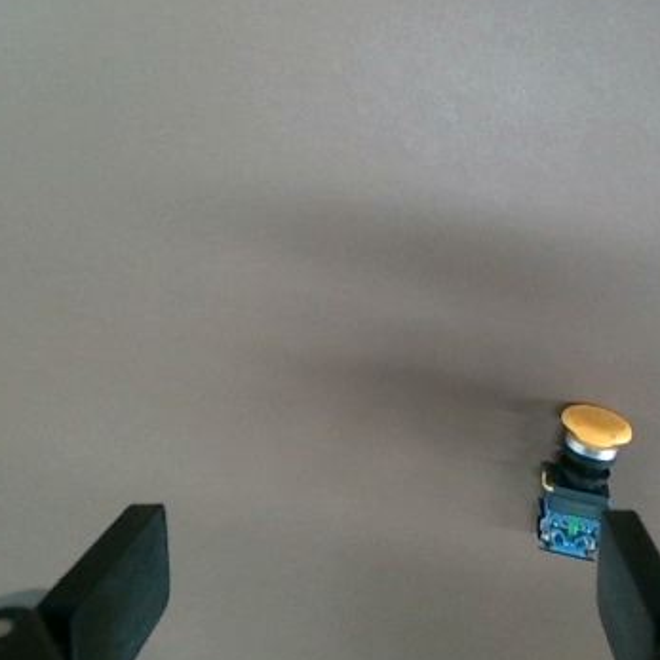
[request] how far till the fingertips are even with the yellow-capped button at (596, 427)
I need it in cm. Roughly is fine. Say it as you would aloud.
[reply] twenty-three centimetres
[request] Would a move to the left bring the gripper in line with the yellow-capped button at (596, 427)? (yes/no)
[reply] no
